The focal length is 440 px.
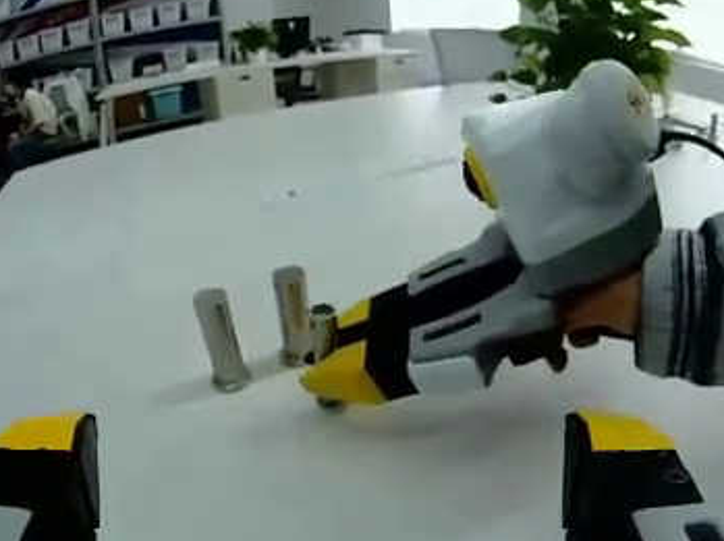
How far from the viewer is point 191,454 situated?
0.214 meters

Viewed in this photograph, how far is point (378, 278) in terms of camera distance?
36.4 cm

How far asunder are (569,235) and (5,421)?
33.7cm

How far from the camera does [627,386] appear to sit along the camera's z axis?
238 mm

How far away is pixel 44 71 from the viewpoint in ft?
11.399

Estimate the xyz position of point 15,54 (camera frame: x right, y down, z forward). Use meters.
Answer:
(-3.726, -2.267, 3.221)

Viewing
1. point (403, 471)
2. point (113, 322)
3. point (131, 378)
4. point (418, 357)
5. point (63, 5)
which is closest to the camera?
point (418, 357)

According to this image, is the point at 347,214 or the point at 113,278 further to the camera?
the point at 347,214

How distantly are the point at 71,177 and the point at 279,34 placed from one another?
10.209ft

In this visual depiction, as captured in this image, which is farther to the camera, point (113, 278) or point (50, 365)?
point (113, 278)

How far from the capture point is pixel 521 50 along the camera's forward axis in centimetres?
76.5

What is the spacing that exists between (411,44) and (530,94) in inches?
133.46

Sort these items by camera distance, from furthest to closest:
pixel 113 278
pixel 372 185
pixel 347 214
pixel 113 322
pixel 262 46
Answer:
pixel 262 46 > pixel 372 185 > pixel 347 214 > pixel 113 278 > pixel 113 322

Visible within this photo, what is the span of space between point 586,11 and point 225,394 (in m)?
0.894

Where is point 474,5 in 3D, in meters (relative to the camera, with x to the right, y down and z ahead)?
(0.944, -2.071, 2.961)

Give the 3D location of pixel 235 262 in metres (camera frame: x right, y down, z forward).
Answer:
(-0.117, -0.007, 0.396)

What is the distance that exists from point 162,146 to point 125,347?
674mm

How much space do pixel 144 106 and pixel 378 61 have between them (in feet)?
8.385

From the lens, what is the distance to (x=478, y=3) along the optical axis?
291.6 cm

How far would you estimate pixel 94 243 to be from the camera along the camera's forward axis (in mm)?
439

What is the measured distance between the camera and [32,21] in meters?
3.254

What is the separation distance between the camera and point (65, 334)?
0.975 feet

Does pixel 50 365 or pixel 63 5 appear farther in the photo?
pixel 63 5
